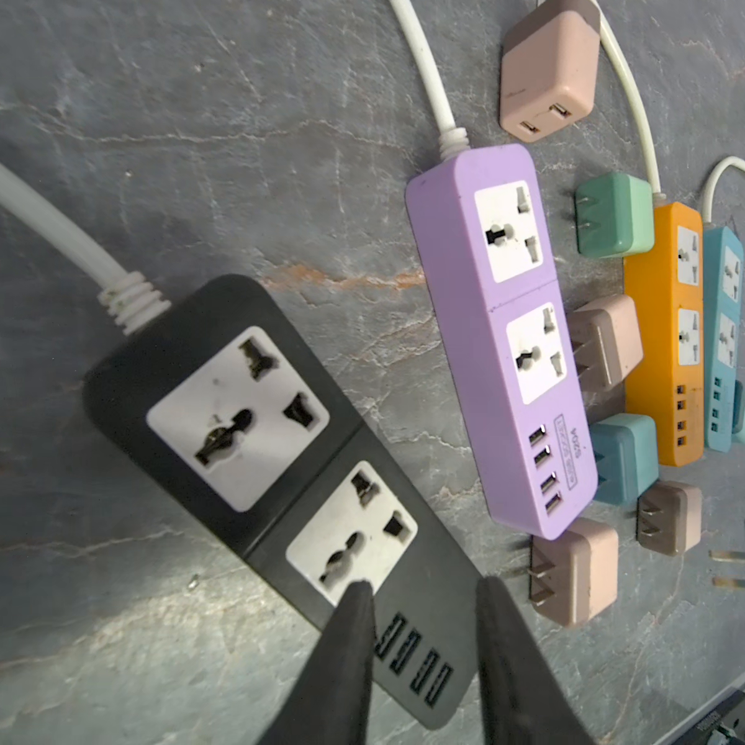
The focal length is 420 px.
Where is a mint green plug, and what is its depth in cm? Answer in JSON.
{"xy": [614, 200], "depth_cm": 23.2}
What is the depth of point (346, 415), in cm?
12.8
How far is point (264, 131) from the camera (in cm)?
14.3
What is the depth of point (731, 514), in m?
0.415
